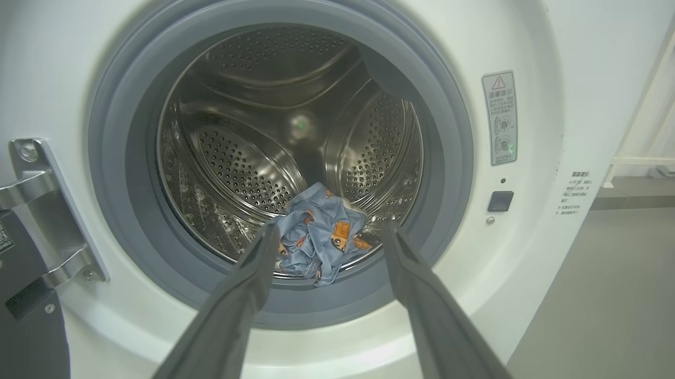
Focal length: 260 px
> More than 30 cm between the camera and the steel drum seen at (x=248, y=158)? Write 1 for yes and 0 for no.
1
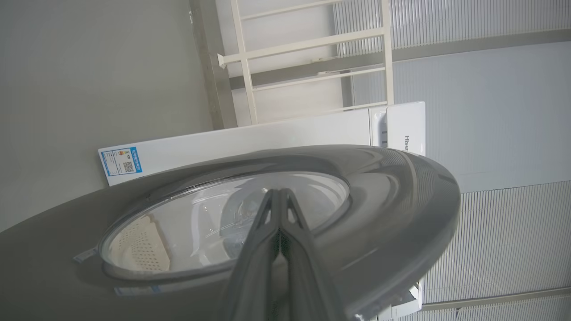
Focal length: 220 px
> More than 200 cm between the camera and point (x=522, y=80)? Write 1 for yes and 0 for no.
0
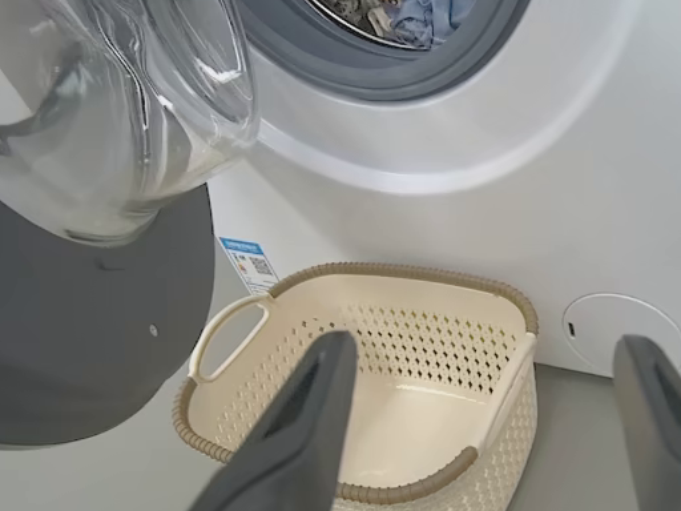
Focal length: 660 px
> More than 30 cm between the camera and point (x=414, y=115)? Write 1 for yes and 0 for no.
1
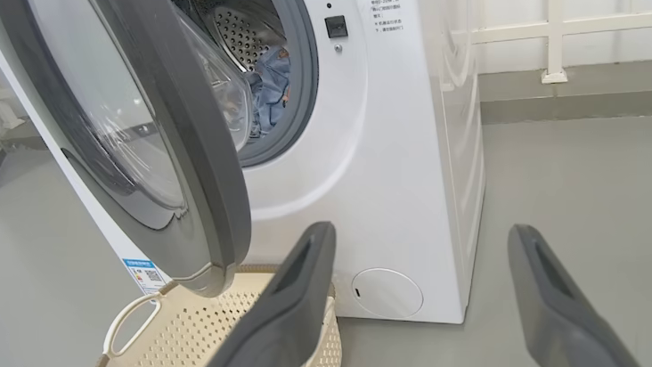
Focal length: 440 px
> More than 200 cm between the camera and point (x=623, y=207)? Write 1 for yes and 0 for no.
0
